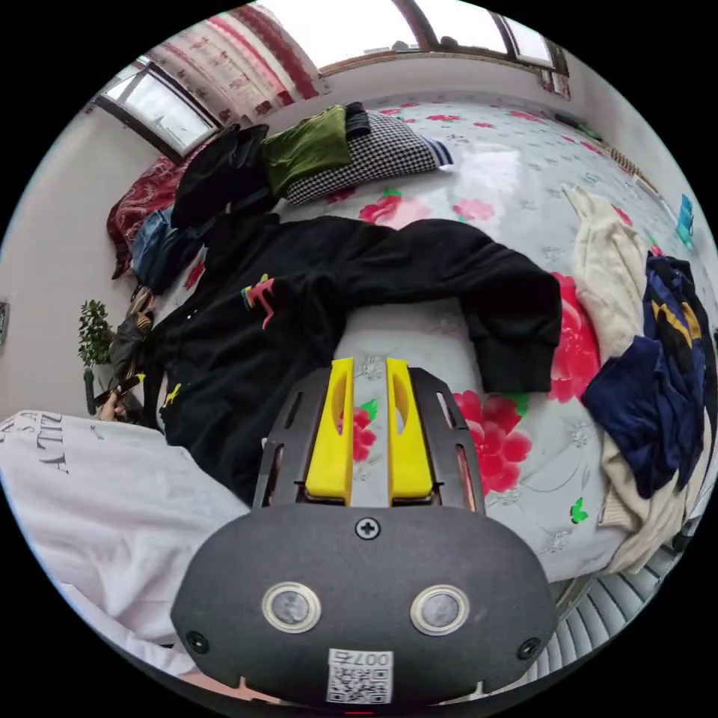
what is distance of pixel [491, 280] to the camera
220 mm

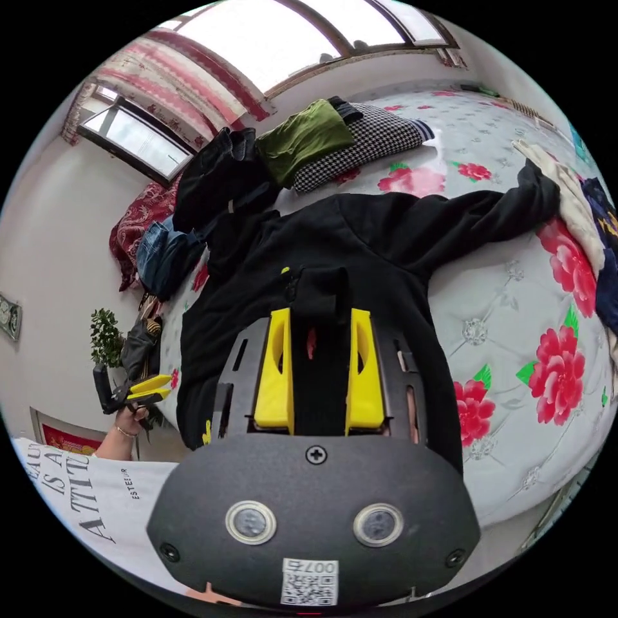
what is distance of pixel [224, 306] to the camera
462 mm

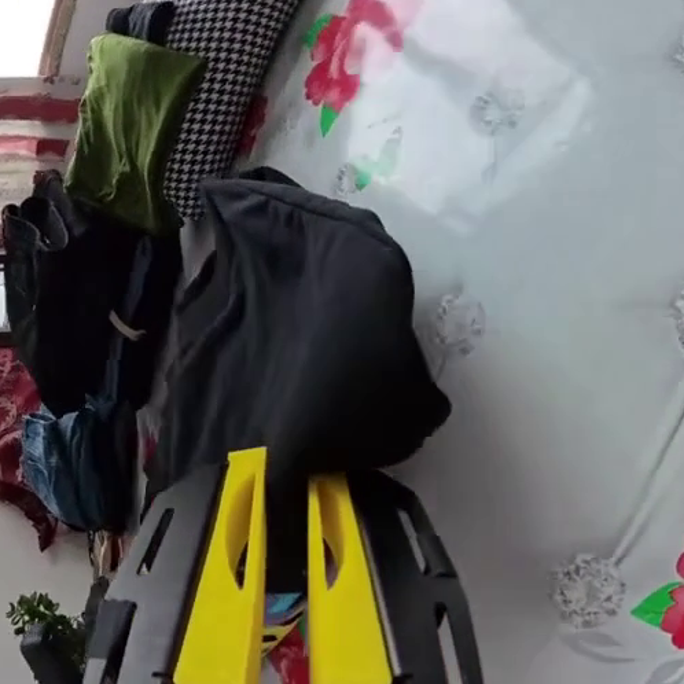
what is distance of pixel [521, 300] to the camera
195 mm

